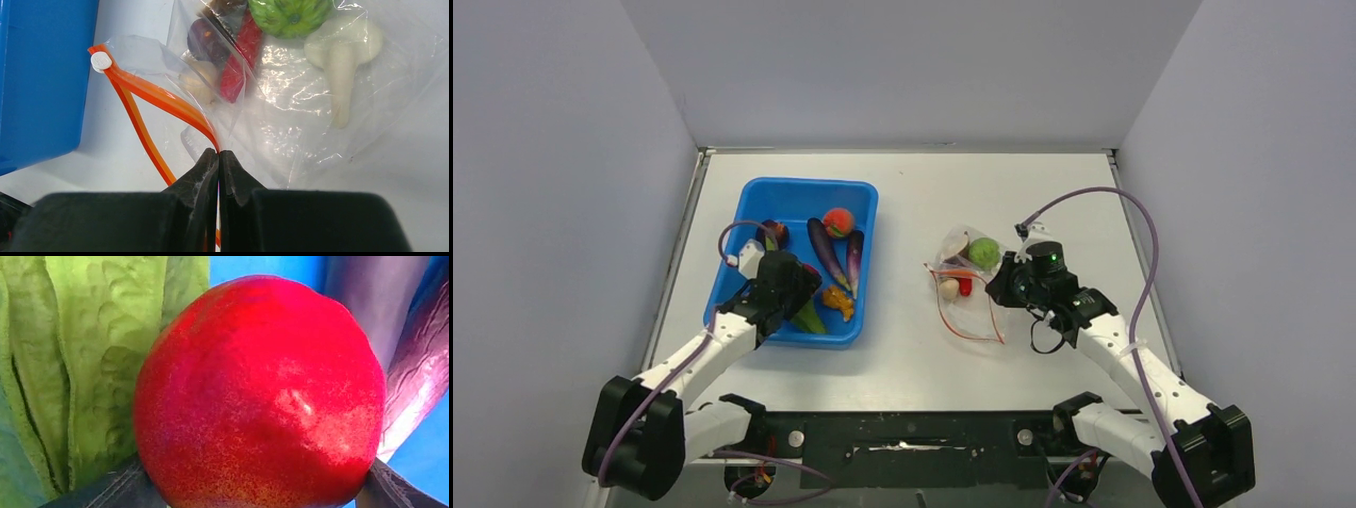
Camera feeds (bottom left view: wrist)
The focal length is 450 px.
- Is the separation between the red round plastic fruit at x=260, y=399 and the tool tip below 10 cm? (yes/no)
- Yes.
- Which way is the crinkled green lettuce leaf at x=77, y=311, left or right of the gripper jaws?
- Left.
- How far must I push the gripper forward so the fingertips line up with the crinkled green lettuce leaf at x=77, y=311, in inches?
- Approx. 0.9 in.
